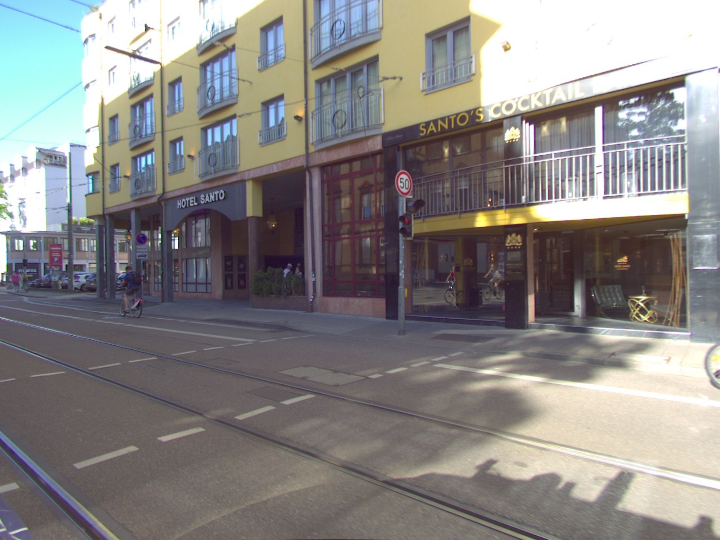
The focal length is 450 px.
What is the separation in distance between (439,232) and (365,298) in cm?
297

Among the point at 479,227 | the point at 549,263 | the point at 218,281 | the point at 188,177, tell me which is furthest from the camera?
the point at 218,281

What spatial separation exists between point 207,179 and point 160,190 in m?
4.31

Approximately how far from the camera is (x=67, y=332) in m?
11.6

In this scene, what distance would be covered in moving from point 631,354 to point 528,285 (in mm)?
3293

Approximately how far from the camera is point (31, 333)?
11524mm

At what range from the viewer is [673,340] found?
8735 mm

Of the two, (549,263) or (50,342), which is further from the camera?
(549,263)

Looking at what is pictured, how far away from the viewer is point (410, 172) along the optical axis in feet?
42.7

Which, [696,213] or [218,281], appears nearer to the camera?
[696,213]

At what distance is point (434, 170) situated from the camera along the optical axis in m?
12.6

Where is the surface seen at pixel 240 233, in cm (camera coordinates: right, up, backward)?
(-659, 195, -2444)

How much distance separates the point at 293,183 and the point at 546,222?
11135mm

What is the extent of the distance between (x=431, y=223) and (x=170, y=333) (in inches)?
290

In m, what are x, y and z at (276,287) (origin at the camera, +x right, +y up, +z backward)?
(-3.05, -0.63, -16.28)

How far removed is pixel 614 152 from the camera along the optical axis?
979cm

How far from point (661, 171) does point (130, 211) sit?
24.6 m

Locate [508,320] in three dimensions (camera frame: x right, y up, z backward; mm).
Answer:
(3585, -1194, -11107)

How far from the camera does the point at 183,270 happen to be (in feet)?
85.2

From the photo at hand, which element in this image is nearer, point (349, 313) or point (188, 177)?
point (349, 313)

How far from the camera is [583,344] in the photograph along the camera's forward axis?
8503mm

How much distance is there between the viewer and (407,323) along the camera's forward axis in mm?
12461

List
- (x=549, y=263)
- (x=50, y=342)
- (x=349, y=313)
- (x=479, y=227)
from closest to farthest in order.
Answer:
(x=50, y=342), (x=479, y=227), (x=549, y=263), (x=349, y=313)
